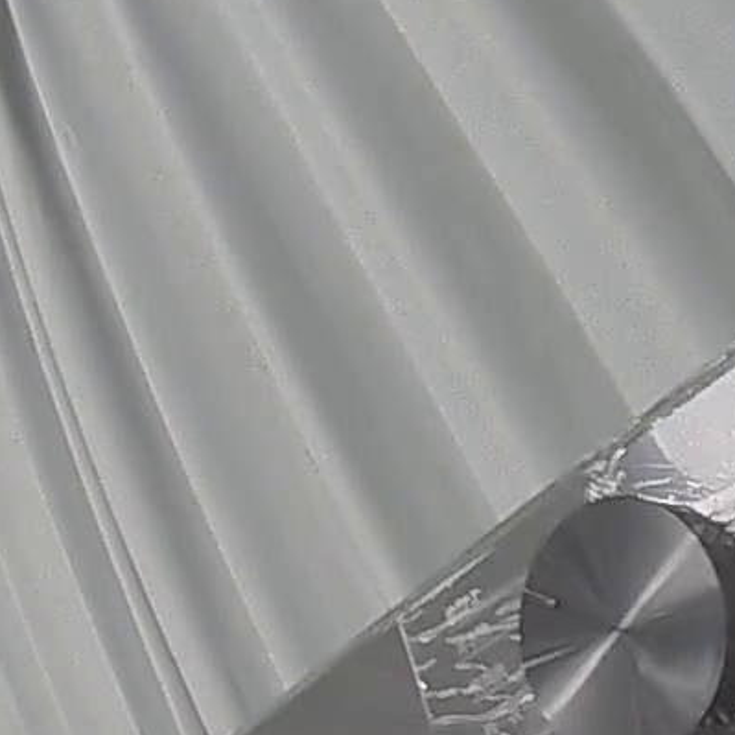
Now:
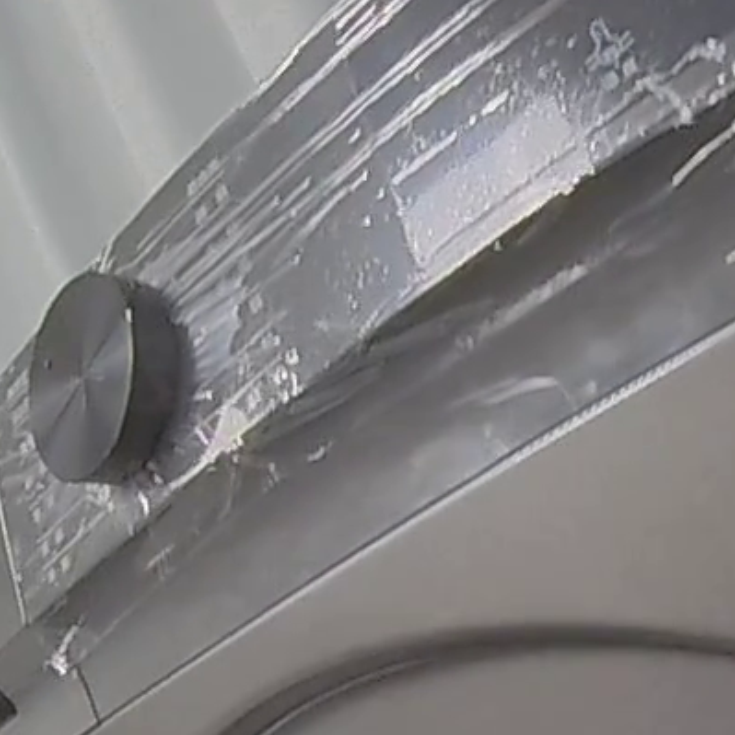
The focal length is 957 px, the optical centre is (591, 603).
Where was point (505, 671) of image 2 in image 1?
out of view
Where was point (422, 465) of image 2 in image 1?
out of view
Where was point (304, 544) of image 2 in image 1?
out of view
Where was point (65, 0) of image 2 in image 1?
[290, 108]
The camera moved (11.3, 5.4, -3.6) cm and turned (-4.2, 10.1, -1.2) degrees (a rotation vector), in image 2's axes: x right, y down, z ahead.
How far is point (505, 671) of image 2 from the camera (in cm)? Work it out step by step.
Match in image 1: out of view, so can't triangulate
Estimated depth ≈ 23.8 cm
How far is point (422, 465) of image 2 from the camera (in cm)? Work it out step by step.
Match in image 1: out of view, so can't triangulate
Estimated depth ≈ 22.3 cm
